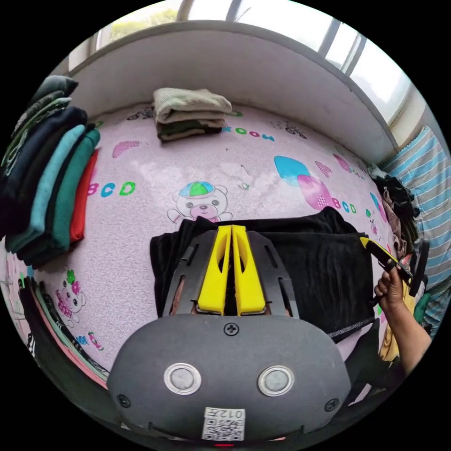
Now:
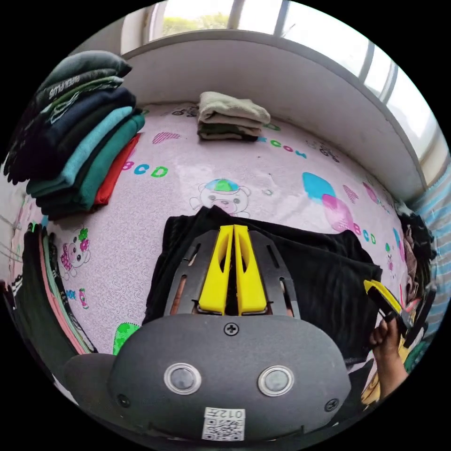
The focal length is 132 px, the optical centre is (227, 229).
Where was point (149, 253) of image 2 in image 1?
[143, 280]
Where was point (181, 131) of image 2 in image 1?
[140, 137]
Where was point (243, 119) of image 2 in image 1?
[203, 112]
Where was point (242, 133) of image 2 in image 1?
[204, 126]
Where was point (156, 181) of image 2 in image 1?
[126, 199]
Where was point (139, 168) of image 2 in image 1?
[105, 189]
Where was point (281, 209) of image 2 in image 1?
[261, 201]
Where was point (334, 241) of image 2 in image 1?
[318, 221]
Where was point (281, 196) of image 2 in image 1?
[258, 187]
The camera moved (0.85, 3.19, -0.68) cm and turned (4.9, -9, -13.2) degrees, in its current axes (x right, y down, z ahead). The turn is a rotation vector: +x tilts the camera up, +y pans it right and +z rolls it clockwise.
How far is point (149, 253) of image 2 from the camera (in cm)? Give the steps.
Same point in image 1: (143, 280)
Lens distortion: too large to triangulate
Estimated depth ≈ 23.3 cm
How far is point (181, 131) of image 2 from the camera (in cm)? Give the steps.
Same point in image 1: (140, 137)
Lens distortion: too large to triangulate
Estimated depth ≈ 43.2 cm
